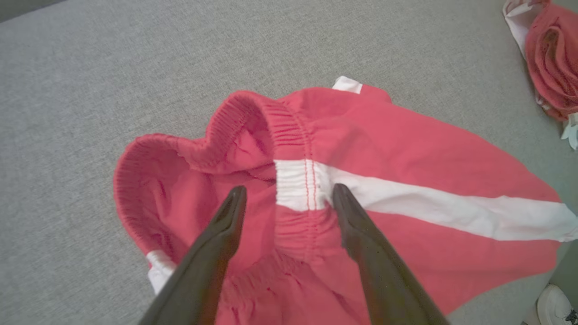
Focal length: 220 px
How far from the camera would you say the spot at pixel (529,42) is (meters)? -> approximately 0.230 m
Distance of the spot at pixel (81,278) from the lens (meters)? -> approximately 0.120 m
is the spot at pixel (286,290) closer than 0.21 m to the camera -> yes
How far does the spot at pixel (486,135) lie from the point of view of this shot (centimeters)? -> approximately 20.7 cm
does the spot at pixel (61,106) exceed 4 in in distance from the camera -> yes
